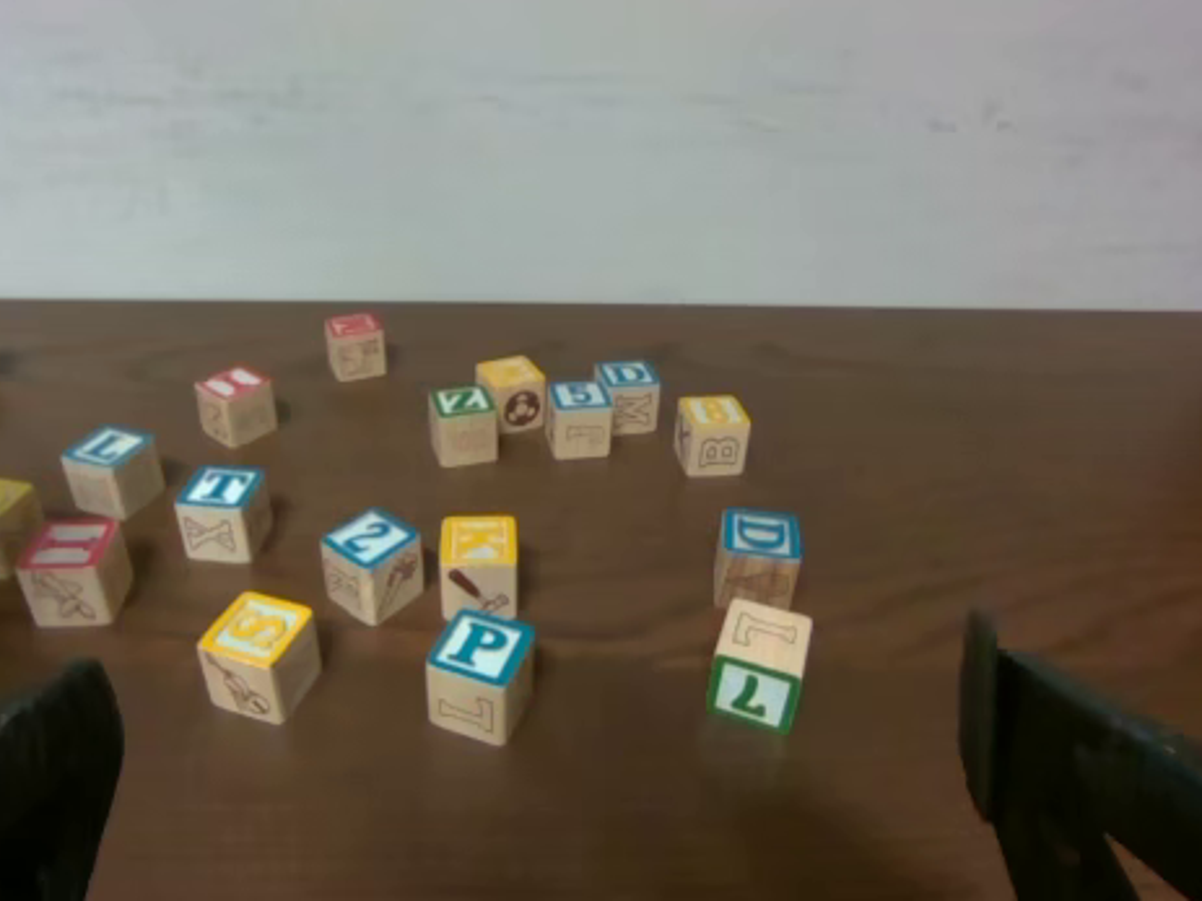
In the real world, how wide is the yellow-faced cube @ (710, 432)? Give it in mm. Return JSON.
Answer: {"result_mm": 37}
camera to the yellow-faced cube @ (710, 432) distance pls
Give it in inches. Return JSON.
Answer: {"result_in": 16.8}
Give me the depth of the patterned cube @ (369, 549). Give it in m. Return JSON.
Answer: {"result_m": 0.334}
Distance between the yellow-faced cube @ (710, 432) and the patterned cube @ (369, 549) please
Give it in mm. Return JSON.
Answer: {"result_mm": 186}
